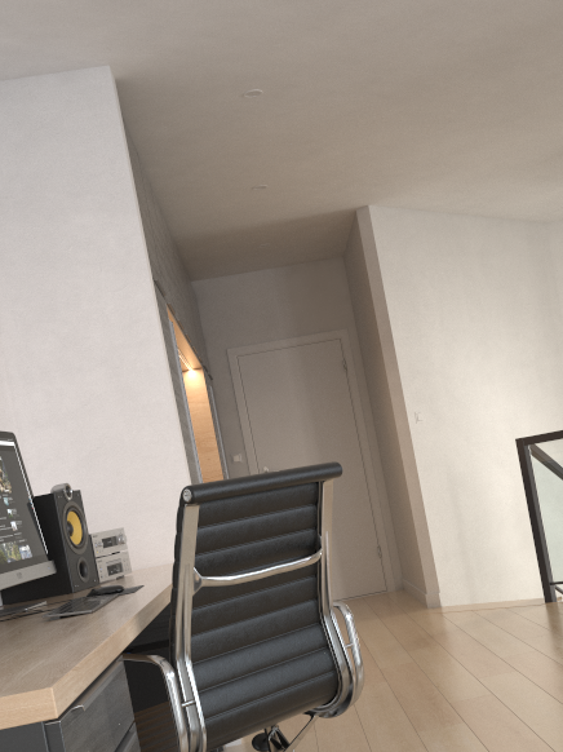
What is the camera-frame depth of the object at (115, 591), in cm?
323.2
